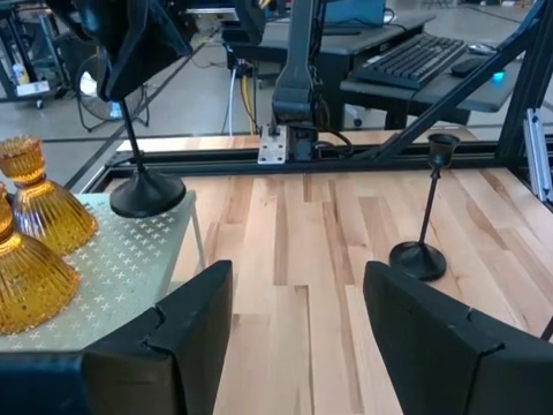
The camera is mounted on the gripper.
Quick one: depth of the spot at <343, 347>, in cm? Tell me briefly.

Around 38.0 cm.

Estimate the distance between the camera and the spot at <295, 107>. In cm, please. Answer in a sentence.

I'd estimate 61.4 cm.

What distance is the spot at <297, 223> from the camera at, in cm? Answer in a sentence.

The spot at <297, 223> sits about 55.9 cm away.

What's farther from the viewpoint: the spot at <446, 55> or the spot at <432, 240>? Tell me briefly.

Looks like the spot at <446, 55>.

